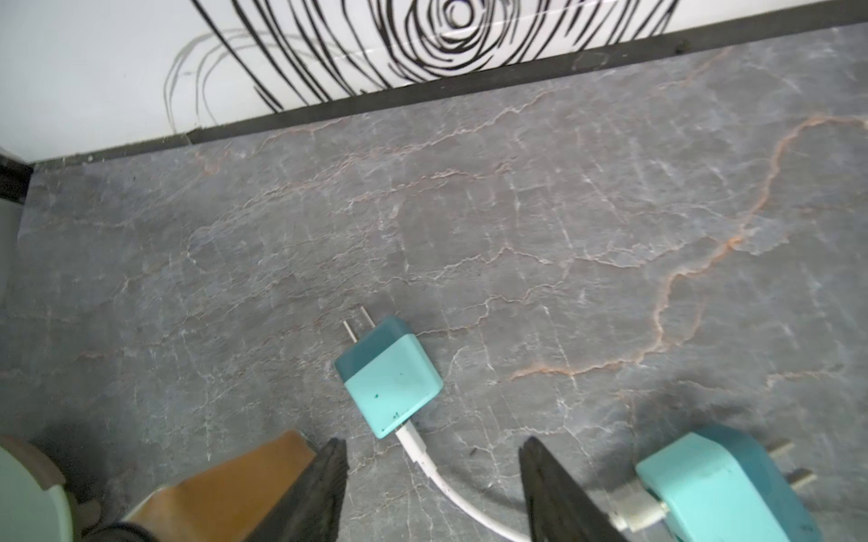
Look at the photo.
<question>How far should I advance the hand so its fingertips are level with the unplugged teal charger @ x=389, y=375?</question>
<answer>Roughly 53 mm.</answer>
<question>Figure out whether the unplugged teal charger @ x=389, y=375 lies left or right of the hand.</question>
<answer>Going by the photo, left.</answer>
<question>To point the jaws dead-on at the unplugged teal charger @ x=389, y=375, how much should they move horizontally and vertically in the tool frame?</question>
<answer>Shift 21 mm to the left and 24 mm down.</answer>
